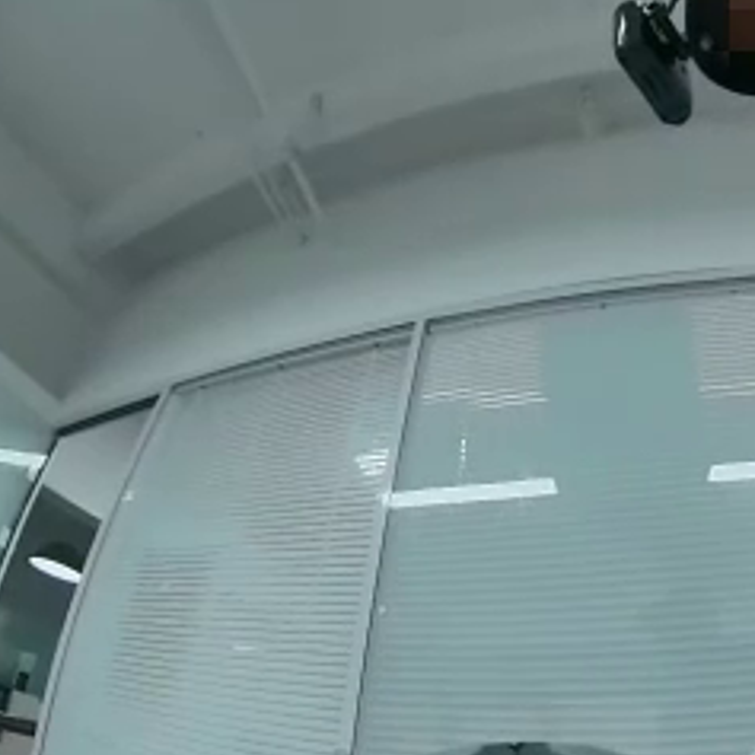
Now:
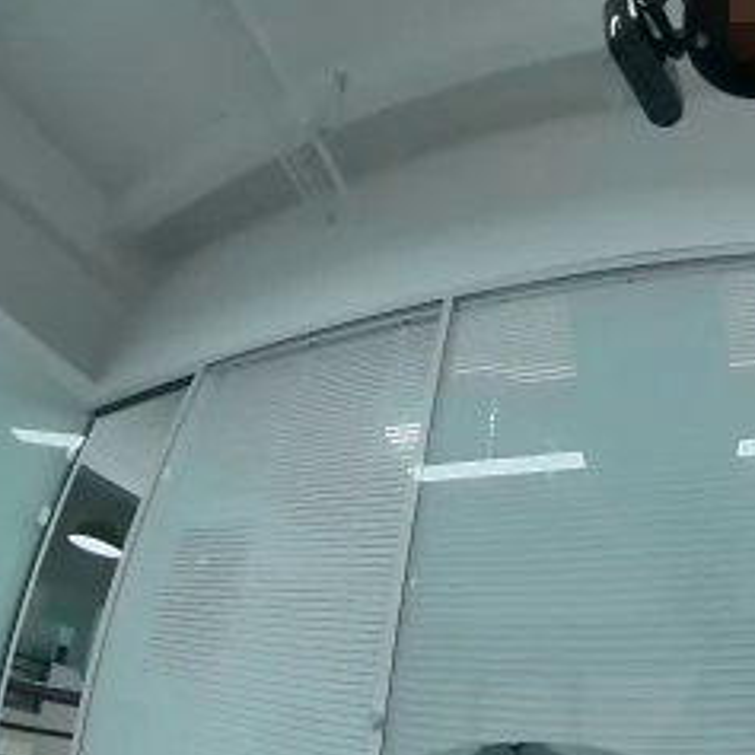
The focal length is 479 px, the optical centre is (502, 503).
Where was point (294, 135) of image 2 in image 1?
[270, 155]
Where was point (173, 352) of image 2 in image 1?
[139, 371]
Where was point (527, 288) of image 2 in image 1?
[499, 312]
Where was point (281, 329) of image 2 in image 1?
[250, 350]
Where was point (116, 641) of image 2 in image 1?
[73, 669]
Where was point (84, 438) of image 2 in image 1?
[46, 457]
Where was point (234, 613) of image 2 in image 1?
[195, 642]
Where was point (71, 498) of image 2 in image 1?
[32, 519]
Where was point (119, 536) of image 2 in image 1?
[79, 560]
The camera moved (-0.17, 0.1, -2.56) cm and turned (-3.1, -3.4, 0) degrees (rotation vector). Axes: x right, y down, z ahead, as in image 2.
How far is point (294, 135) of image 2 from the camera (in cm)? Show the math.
Match in image 1: (270, 155)
Lens distortion: too large to triangulate
Depth by eye ≈ 169.0 cm
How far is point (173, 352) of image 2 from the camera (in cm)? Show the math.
Match in image 1: (139, 371)
Lens distortion: too large to triangulate
Depth by eye ≈ 185.6 cm
